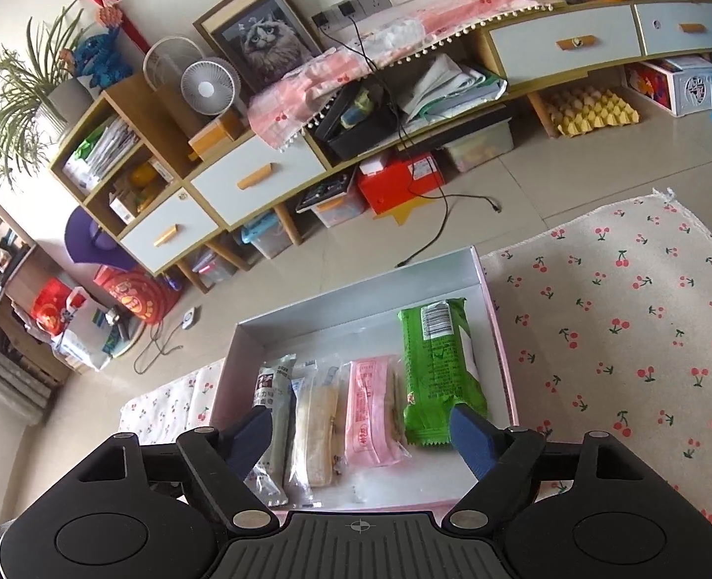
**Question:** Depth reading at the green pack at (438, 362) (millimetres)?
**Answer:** About 231 millimetres

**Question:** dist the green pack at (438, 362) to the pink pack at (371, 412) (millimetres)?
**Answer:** About 58 millimetres

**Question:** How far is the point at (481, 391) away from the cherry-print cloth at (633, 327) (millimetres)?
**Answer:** About 127 millimetres

